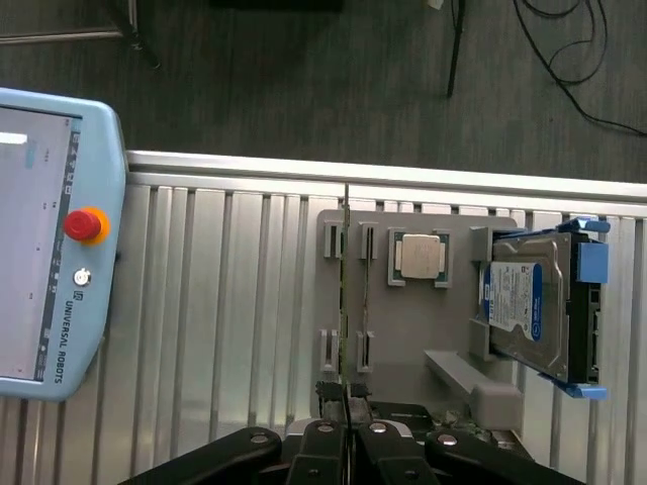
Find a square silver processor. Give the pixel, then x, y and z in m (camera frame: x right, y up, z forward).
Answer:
[420,256], at (0.097, -0.009, 0.399)

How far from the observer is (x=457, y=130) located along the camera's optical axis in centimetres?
127.3

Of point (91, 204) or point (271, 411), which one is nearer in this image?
point (91, 204)

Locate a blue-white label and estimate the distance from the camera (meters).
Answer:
(526, 308), 0.315 meters

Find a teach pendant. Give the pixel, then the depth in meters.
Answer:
(45, 244), 0.385 meters

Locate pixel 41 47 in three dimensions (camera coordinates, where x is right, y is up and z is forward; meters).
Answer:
(-0.905, 0.643, 1.269)

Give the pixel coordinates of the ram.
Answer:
(344, 293)

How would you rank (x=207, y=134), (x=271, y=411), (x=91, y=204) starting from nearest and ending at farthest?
1. (x=91, y=204)
2. (x=271, y=411)
3. (x=207, y=134)

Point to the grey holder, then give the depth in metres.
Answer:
(425, 323), 0.410 metres

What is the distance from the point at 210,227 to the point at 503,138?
115.8cm

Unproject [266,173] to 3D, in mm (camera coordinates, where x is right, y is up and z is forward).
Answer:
(-60, 78, 421)

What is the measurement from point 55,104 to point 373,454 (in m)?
0.442

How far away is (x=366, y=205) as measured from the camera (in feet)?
1.376

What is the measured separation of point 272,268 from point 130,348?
169mm

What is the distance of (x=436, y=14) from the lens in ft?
4.251

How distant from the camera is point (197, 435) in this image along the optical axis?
1.342ft

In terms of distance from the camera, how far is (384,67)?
1.279 metres

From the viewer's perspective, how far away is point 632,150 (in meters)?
1.291

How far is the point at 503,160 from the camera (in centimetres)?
127.2

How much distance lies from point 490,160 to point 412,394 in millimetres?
1064

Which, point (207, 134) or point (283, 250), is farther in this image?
point (207, 134)

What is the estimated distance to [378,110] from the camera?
4.169 feet
